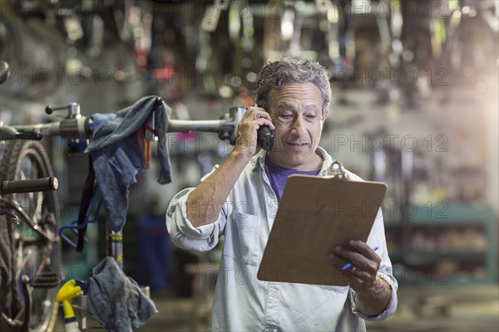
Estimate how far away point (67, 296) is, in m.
2.818
